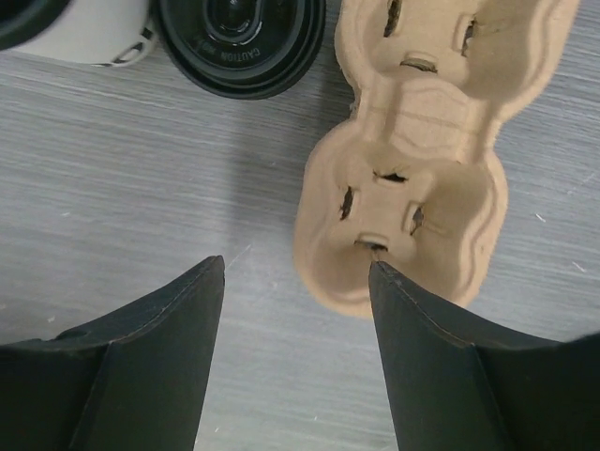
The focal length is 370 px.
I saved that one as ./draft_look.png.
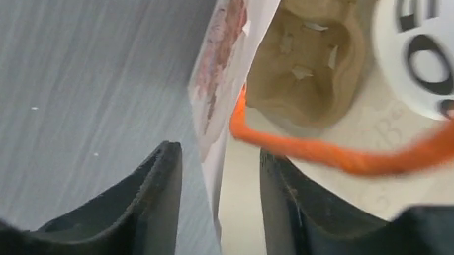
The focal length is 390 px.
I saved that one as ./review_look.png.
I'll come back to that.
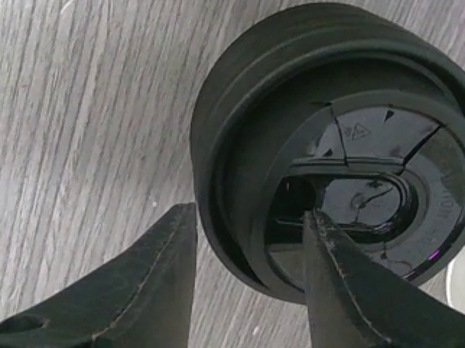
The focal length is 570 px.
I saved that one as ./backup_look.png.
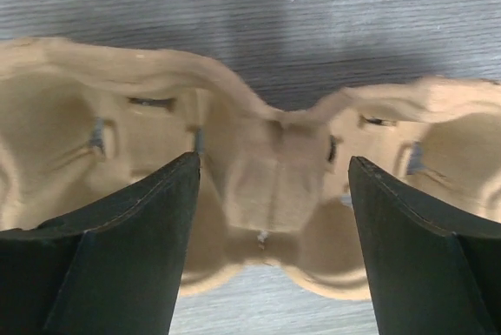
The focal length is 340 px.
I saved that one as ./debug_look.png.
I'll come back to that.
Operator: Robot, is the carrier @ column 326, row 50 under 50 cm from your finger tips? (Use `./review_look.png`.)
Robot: yes
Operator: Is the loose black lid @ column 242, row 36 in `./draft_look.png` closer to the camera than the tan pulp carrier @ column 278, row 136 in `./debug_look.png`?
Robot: no
